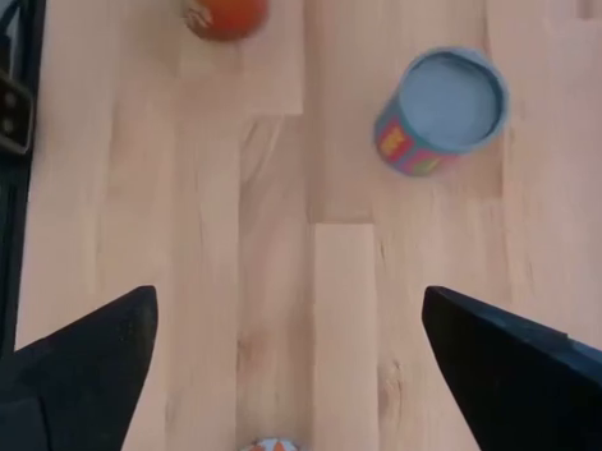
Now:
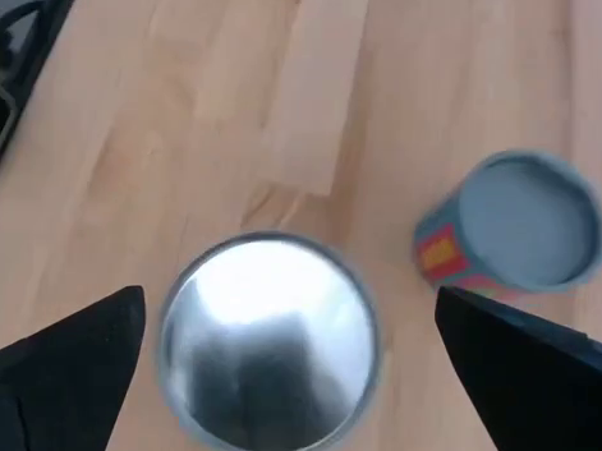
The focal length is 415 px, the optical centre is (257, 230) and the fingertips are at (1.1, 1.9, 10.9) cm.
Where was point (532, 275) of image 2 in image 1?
[459, 139]
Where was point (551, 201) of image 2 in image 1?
[465, 81]
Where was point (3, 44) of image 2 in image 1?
[7, 47]
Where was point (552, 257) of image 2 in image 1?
[472, 122]
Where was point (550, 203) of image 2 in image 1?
[464, 83]
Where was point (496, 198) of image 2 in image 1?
[426, 89]
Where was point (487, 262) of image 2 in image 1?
[427, 138]
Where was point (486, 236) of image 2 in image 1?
[424, 120]
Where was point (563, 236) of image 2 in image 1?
[477, 105]
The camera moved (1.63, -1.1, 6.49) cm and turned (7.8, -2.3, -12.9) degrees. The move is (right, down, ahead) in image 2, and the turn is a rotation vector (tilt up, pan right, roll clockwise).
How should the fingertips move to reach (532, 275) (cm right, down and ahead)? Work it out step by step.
In image 1: (459, 139)
Lens distortion: small
With the camera's turn undone = (459, 139) rotated by (-7.8, 2.3, 12.9) degrees = (486, 244)
Parallax in x = 486 − 532 = -46 px
Pixels from centre = 486 − 257 = 229 px
Depth = (focal length × move right − pixels from centre × move ahead) ÷ parallax = (415 × 1.63 − 229 × 6.49) ÷ (-46) = (676.45 − 1486.21) ÷ (-46) = -809.76 ÷ (-46) = 17.6 cm
Right of the camera ≈ 11.8 cm
Down from the camera ≈ 1.9 cm
Offset = (right, down, depth) − fingertips = (11.8, 1.9, 17.6) − (1.1, 1.9, 10.9) = (10.7, 0.0, 6.7) cm
Is that point where the fingertips would close? no
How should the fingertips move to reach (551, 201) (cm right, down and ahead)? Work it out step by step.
In image 1: (465, 81)
Lens distortion: small
With the camera's turn undone = (465, 81) rotated by (-7.8, 2.3, 12.9) degrees = (501, 190)
Parallax in x = 501 − 551 = -50 px
Pixels from centre = 501 − 257 = 244 px
Depth = (focal length × move right − pixels from centre × move ahead) ÷ parallax = (415 × 1.63 − 244 × 6.49) ÷ (-50) = (676.45 − 1583.56) ÷ (-50) = -907.11 ÷ (-50) = 18.1 cm
Right of the camera ≈ 13.0 cm
Down from the camera ≈ -1.3 cm
Offset = (right, down, depth) − fingertips = (13.0, -1.3, 18.1) − (1.1, 1.9, 10.9) = (11.9, -3.2, 7.2) cm
Is that point where the fingertips would close? no
